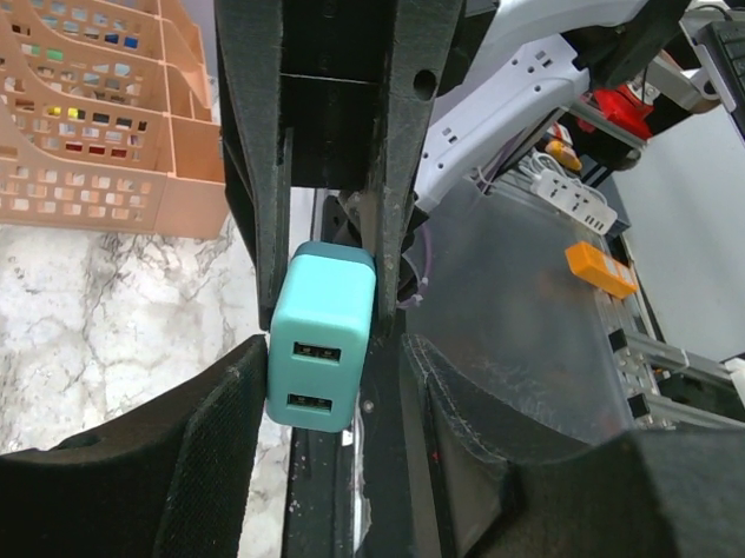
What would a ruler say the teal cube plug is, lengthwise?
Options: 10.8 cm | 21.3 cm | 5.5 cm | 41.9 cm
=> 5.5 cm
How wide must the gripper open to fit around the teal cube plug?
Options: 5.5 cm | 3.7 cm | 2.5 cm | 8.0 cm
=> 2.5 cm
